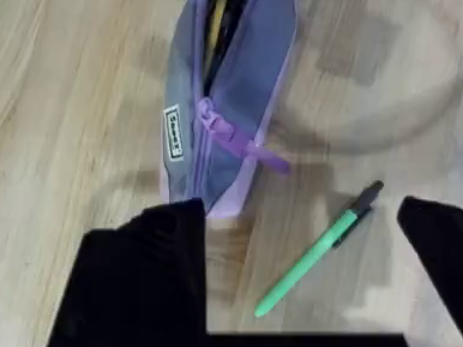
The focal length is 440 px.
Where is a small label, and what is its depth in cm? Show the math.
Position in the image: (173, 111)
Edges: (170, 107), (176, 160)
Apparent size = √((176 − 170)² + (160 − 107)²) = 53 px
True size ≈ 3.9 cm
Distance from the camera = focal length × true size / apparent size = 440 × 3.9 / 53 = 32.4 cm
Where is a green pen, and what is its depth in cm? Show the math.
Position in the image: (352, 216)
Edges: (258, 316), (382, 184)
Apparent size = √((382 − 258)² + (316 − 184)²) = 181 px
True size ≈ 14.6 cm
Distance from the camera = focal length × true size / apparent size = 440 × 14.6 / 181 = 35.5 cm
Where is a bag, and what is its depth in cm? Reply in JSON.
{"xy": [236, 25], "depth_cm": 29.1}
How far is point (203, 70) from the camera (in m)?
0.280
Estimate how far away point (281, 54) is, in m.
0.335
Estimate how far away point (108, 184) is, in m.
0.375
